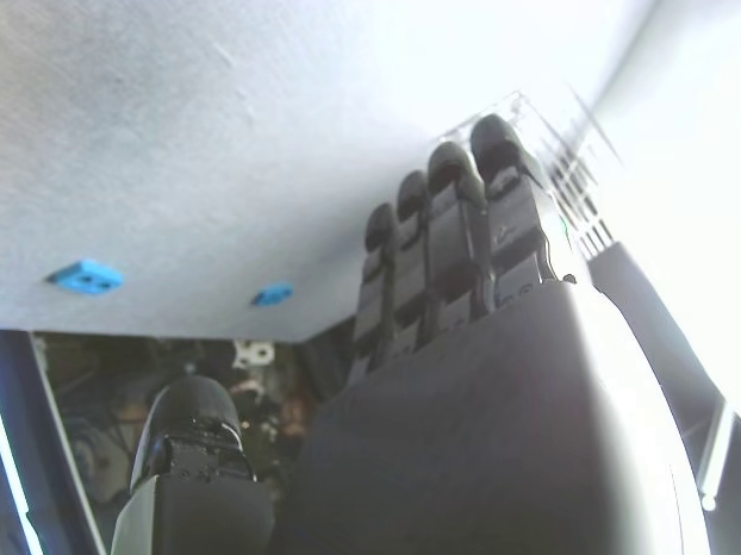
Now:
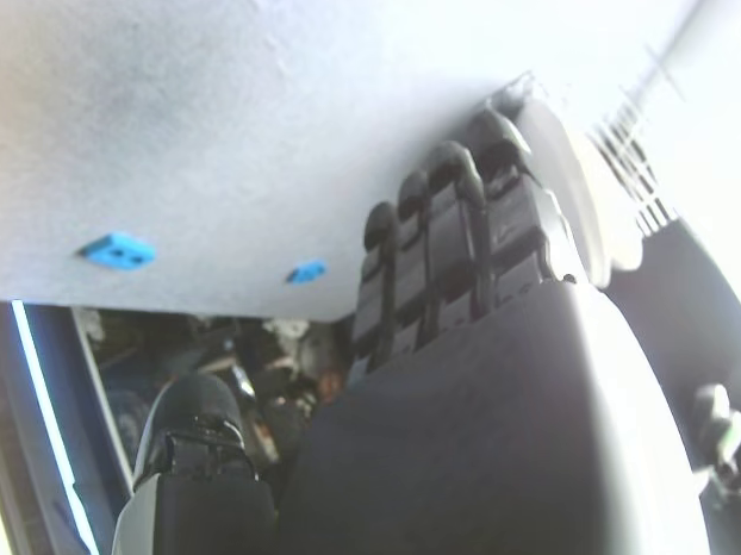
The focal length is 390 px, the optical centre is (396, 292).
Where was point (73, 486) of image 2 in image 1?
[26, 514]
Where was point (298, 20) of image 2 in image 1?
[267, 75]
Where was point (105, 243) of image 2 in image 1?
[74, 270]
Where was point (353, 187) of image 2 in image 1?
[318, 215]
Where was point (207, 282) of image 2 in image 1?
[173, 306]
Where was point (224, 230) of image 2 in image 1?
[192, 256]
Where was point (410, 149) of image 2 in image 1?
[372, 181]
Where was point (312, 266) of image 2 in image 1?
[278, 288]
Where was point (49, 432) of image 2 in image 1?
[3, 461]
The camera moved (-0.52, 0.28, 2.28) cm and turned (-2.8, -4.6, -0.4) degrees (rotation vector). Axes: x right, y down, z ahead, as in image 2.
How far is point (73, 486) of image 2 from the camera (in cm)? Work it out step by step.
Same point in image 1: (26, 514)
Lens distortion: too large to triangulate
Depth by eye ≈ 43.8 cm
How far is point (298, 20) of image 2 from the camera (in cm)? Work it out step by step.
Same point in image 1: (267, 75)
Lens distortion: small
With the camera's turn undone = (267, 75) rotated by (2.8, 4.6, 0.4) degrees = (299, 54)
Shift in y = 54 - 20 = 34 px
Pixels from centre = 54 - 292 = -238 px
Depth = (focal length * move down - pixels from centre * move ahead) / shift = (390 * 0.28 - (-238) * 2.28) / 34 = (109.2 - (-542.64)) / 34 = 651.84 / 34 = 19.2 cm
